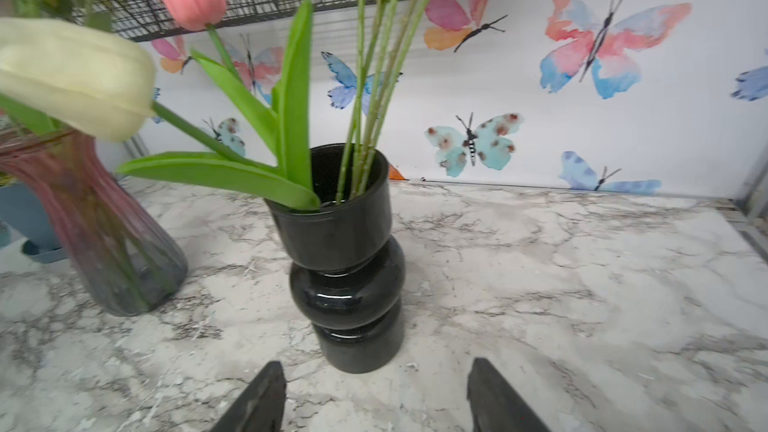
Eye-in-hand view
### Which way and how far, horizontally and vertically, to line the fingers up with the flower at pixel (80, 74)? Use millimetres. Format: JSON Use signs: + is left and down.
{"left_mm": 91, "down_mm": -81}

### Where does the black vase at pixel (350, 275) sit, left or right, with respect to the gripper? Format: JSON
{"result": "left"}

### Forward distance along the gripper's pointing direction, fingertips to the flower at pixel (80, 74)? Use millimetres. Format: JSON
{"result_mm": 38}

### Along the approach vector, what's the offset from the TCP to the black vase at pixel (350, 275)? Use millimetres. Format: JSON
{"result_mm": 119}

